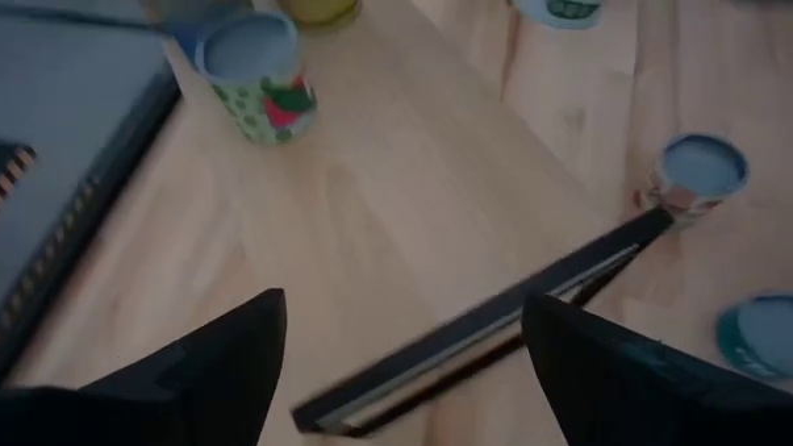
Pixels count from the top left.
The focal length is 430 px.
the tall can near x=247, y=48 side relative to gripper (left/right): Left
Image up/down needed from the tool axis for the tall can near x=247, y=48: Up
gripper advance to level with the tall can near x=247, y=48: 8 inches
